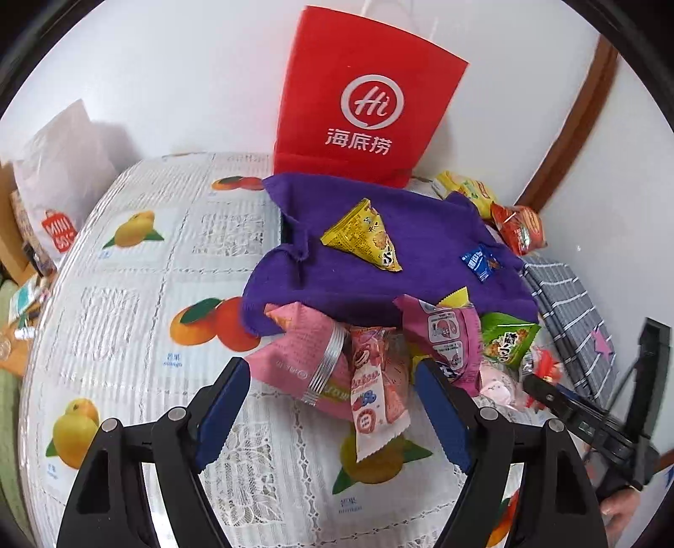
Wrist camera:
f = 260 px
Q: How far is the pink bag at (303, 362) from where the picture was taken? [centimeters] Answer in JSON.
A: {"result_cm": 15}
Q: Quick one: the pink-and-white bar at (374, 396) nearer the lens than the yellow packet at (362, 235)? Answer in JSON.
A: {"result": true}
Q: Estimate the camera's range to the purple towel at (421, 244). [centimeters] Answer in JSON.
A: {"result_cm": 34}
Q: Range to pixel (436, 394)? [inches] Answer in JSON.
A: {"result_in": 3}
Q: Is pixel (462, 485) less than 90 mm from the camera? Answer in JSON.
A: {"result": false}
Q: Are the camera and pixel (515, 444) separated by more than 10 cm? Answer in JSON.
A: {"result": false}
